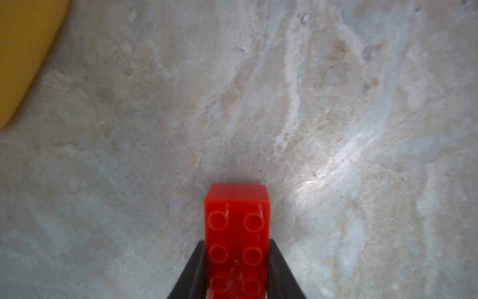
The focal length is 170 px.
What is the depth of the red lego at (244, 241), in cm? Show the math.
Actual size: about 3.1 cm
Opposite edges: (205, 241), (268, 241)
Size in the image = 268 - 205 = 63 px
Distance = focal length * actual size / size in the image = 170 * 3.1 / 63 = 8.4 cm
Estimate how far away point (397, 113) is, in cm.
8.7
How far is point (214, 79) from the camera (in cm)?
9.3
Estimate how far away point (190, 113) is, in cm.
9.8
